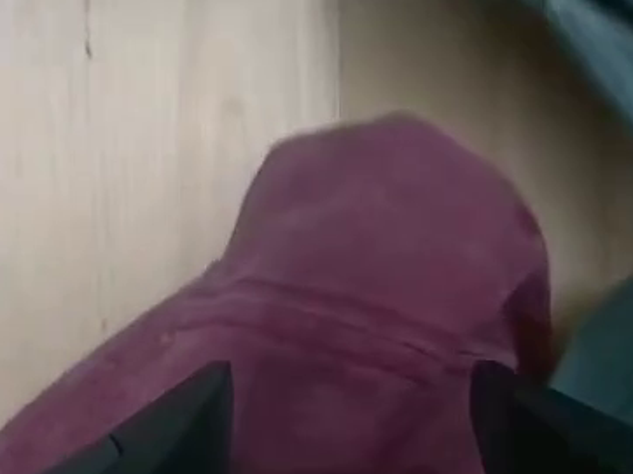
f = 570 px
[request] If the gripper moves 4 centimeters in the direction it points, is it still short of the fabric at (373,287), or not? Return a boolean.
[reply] false
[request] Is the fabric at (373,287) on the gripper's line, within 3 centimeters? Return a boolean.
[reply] true
